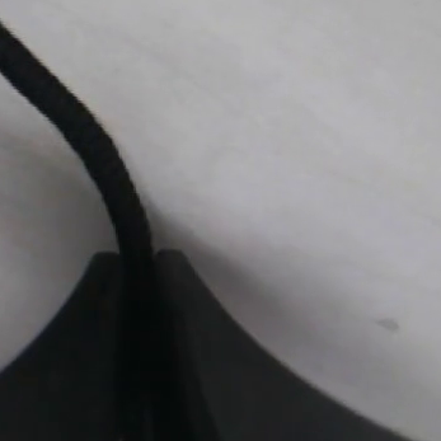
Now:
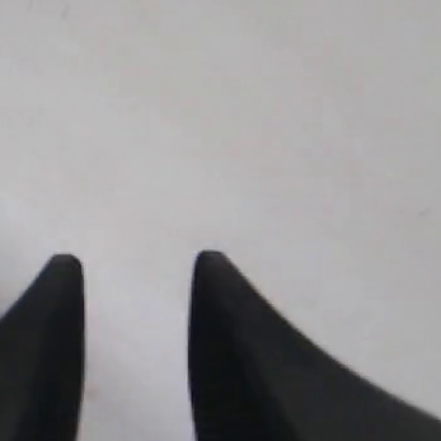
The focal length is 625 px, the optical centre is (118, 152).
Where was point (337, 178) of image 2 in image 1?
out of view
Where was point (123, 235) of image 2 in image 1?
[413, 71]
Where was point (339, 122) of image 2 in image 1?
out of view
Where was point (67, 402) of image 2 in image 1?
on the gripper
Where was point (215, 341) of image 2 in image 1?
on the gripper
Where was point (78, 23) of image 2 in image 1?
out of view
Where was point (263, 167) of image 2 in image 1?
out of view
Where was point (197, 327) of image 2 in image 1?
on the gripper
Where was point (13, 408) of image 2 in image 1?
on the gripper
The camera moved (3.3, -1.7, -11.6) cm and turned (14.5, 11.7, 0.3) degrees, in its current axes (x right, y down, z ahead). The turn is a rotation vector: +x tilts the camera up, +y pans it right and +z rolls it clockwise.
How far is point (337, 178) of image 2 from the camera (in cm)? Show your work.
Same point in image 1: out of view, so can't triangulate
Depth by eye ≈ 29.1 cm
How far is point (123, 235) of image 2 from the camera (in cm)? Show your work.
Same point in image 1: (413, 71)
Lens distortion: small
With the camera's turn undone = (413, 71) rotated by (-14.5, -11.7, -0.3) degrees = (268, 230)
Shift in x = 268 - 123 = 145 px
Pixels from centre = 268 - 118 = 150 px
Depth = (focal length * move right - pixels from centre * move ahead) / shift = (625 * 3.3 - 150 * (-11.6)) / 145 = (2062.5 - (-1740)) / 145 = 3802.5 / 145 = 26.2 cm
